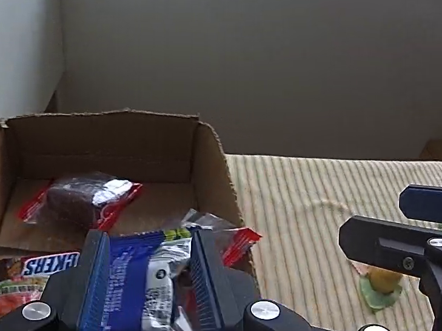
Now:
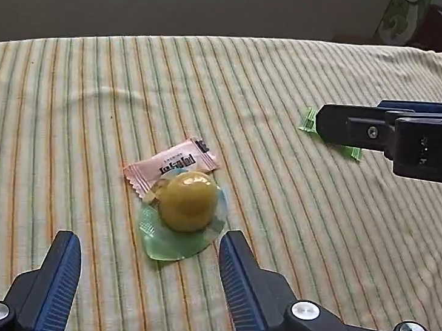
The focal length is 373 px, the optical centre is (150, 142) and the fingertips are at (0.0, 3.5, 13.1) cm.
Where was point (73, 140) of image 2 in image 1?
[314, 236]
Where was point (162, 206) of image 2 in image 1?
[372, 277]
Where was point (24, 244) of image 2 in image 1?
[302, 308]
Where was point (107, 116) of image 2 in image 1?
[330, 220]
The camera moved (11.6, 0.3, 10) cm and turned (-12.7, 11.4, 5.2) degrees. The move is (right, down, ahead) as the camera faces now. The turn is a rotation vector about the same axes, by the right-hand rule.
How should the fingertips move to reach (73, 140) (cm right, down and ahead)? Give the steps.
In image 1: (314, 236)
Lens distortion: too large to triangulate
Depth ≈ 19.4 cm
Right of the camera = (x - centre x) × depth / focal length = (73 - 150) × 19.4 / 373 = -4.0 cm
Down from the camera = (y - centre y) × depth / focal length = (140 - 142) × 19.4 / 373 = -0.1 cm
From the fingertips = (right, down, depth) - fingertips = (-4.0, -0.1, 19.4) - (0.0, 3.5, 13.1) = (-4.0, -3.6, 6.3) cm
Between the fingers? no
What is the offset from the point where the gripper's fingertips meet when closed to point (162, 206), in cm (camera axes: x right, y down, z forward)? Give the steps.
In image 1: (372, 277)
Lens distortion: too large to triangulate
Depth ≈ 16.6 cm
Right of the camera = (x - centre x) × depth / focal length = (162 - 150) × 16.6 / 373 = 0.5 cm
Down from the camera = (y - centre y) × depth / focal length = (206 - 142) × 16.6 / 373 = 2.8 cm
From the fingertips = (right, down, depth) - fingertips = (0.5, 2.8, 16.6) - (0.0, 3.5, 13.1) = (0.5, -0.7, 3.5) cm
Between the fingers? no
